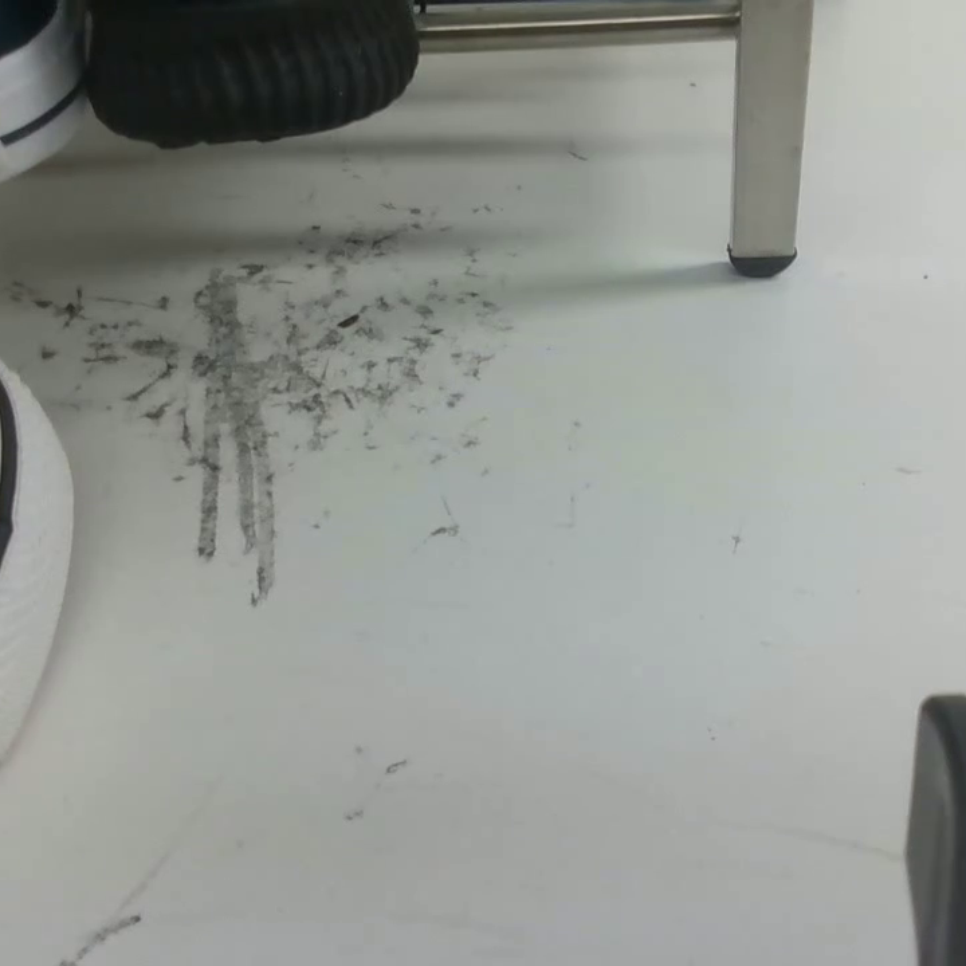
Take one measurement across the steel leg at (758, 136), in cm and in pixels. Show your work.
Physical size ≈ 2.0 cm
Edge pixels: (734, 135), (803, 140)
Size in the image = √((803 - 734)² + (140 - 135)²) = 69 px
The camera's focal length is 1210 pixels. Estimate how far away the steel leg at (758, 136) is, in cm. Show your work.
Distance from the camera = focal length · physical size / size in the image = 1210 · 2.0 / 69 = 35.1 cm
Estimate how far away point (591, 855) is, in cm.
24.4
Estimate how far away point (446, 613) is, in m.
0.292
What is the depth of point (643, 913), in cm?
23.5
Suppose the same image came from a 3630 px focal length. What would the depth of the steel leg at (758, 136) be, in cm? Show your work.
Distance from the camera = focal length · physical size / size in the image = 3630 · 2.0 / 69 = 105.2 cm
